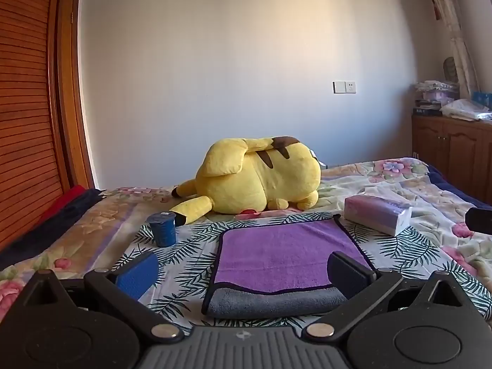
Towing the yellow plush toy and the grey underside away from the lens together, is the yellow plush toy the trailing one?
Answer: no
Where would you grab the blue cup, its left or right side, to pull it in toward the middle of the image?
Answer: right
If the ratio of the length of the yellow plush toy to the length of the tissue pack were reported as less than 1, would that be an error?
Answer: yes
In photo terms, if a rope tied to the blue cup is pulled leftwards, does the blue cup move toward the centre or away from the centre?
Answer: away from the centre
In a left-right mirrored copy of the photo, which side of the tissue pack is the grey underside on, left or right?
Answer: right
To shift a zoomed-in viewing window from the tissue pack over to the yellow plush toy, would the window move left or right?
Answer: left
